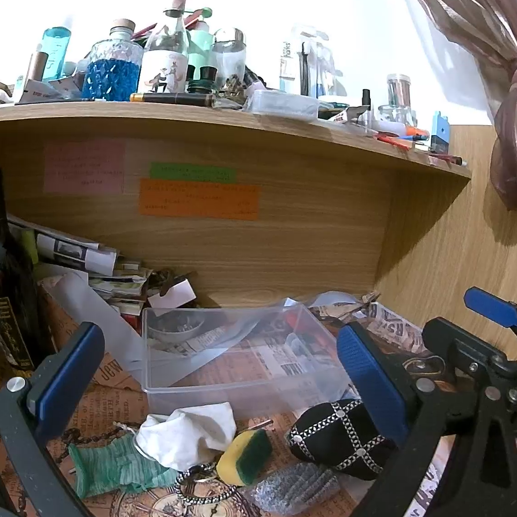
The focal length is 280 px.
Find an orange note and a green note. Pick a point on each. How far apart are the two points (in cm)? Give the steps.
Orange note: at (161, 197), depth ~ 46.0 cm
Green note: at (169, 171), depth ~ 45.0 cm
Offset in the image plane ~ 4.5 cm
Depth offset = 46.0 - 45.0 = 1.0 cm
Total distance = sqrt(offset in the image plane**2 + depth offset**2) = sqrt(4.5**2 + 1.0**2) = 4.6 cm
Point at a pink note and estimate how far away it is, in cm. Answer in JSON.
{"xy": [75, 167], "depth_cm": 41.3}
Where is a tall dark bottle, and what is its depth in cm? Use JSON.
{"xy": [4, 261], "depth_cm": 22.8}
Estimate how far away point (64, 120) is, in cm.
22.9
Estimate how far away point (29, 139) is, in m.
0.38
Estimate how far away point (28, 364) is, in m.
0.25
